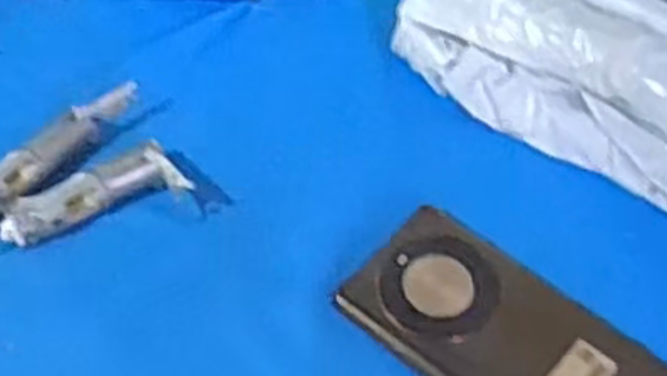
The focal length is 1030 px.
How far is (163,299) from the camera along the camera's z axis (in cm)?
48.5

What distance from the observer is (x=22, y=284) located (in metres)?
0.487

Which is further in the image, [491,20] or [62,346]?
[491,20]

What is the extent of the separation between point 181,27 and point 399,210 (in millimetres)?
169

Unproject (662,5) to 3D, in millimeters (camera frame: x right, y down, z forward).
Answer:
(170, -94, 533)

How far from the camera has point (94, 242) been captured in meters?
0.498

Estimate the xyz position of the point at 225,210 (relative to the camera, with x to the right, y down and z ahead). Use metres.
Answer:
(-0.054, 0.011, 0.511)

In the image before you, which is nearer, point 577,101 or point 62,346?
point 62,346

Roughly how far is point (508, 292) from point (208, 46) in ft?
0.716

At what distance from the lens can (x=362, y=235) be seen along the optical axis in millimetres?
501

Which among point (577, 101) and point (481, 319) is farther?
point (577, 101)

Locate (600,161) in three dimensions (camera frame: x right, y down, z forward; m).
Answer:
(0.135, -0.013, 0.521)

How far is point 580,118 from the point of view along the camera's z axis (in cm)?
52.3

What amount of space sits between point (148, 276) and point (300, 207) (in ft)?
0.270

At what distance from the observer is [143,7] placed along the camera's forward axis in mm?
584

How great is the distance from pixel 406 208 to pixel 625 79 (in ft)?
0.414

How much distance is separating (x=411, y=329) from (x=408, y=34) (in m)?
0.167

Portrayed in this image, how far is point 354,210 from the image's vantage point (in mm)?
510

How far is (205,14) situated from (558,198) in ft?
0.731

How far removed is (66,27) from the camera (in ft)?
1.898

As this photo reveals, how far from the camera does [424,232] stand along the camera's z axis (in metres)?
0.499
